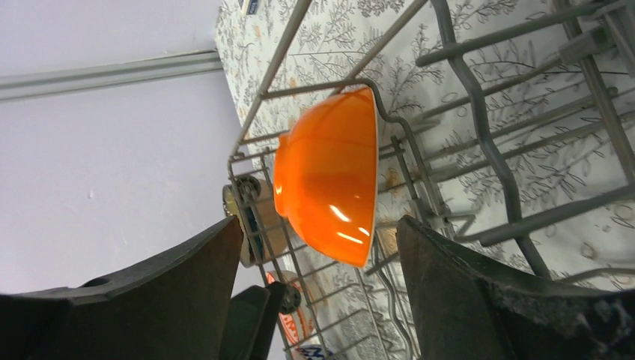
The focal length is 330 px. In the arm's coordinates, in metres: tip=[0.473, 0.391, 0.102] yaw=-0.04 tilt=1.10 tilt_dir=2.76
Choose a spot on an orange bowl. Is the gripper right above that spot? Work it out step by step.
Orange bowl: pixel (327, 157)
Where the gripper would land: (460, 173)
Error right in the image ≈ -0.029 m
Error up in the image ≈ 0.016 m
Image right, in the arm's axes = (cos(yaw), sin(yaw)) = (cos(-0.04), sin(-0.04)) = (0.999, -0.040)
Image up, in the arm's axes = (-sin(yaw), cos(yaw)) = (0.040, 0.999)
Move = error right · image right + error up · image up = -0.029 · (0.999, -0.040) + 0.016 · (0.040, 0.999) = (-0.028, 0.017) m
Goal = tip + move = (0.473, 0.391) + (-0.028, 0.017) = (0.445, 0.408) m
Distance to move = √((-0.028)² + 0.017²) = 0.033 m
Lined up (within 0.02 m)? 0.033 ≥ 0.02, so no
